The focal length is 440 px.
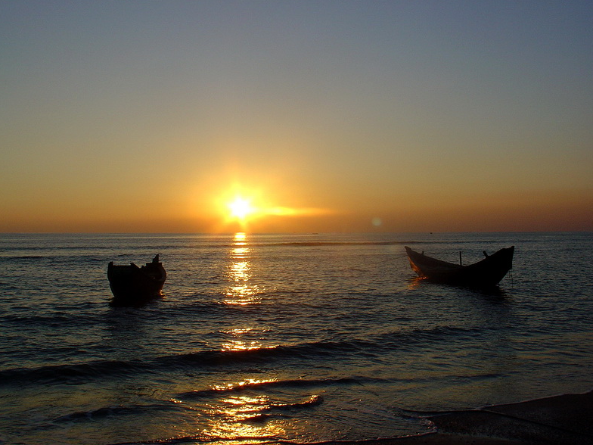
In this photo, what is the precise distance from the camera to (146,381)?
10727 millimetres

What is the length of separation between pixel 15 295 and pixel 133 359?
17.8 metres

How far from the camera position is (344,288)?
29329 mm

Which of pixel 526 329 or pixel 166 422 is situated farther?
pixel 526 329

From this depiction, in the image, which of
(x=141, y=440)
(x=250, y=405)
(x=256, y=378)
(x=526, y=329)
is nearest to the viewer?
(x=141, y=440)

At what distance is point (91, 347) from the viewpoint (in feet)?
46.9

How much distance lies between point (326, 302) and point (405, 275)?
1865 cm

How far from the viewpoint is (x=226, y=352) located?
43.5ft

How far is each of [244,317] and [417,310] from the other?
8.25 m

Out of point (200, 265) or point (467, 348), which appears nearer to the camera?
point (467, 348)

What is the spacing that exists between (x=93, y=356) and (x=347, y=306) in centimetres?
1235

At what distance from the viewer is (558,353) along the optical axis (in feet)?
41.7

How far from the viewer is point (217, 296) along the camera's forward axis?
27.0m

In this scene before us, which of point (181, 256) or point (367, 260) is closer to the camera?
point (367, 260)

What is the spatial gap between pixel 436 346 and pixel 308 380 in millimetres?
5393

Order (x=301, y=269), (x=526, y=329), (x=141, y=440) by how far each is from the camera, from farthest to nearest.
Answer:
(x=301, y=269) → (x=526, y=329) → (x=141, y=440)

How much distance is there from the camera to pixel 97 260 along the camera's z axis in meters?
58.4

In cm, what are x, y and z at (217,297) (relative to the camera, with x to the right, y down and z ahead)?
(-482, 457, 2666)

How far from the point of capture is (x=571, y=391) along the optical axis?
9.29m

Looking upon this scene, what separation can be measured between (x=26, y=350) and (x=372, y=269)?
118ft

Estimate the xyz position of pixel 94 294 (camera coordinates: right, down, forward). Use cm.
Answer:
(-1274, 452, 2748)

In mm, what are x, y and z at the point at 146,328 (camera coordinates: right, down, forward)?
(-6035, 4284, 17547)

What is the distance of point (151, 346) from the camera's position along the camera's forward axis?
14.3 meters
